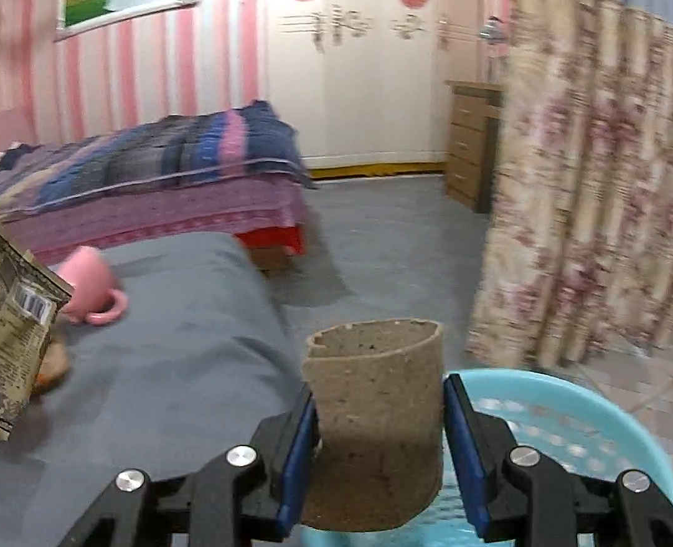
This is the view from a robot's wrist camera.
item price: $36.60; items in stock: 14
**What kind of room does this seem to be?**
A bedroom

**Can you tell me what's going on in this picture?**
A black and blue gripper holds a brown cardboard tube near a light blue basket, with a pink mug lying on a grey surface and a bed and cabinets in the background.

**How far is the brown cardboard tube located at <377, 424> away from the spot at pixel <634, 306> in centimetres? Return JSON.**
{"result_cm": 111.6}

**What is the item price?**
$36.60

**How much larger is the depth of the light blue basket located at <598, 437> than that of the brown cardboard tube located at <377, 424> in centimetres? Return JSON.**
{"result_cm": 13.7}

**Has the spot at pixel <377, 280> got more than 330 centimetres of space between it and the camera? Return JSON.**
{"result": false}

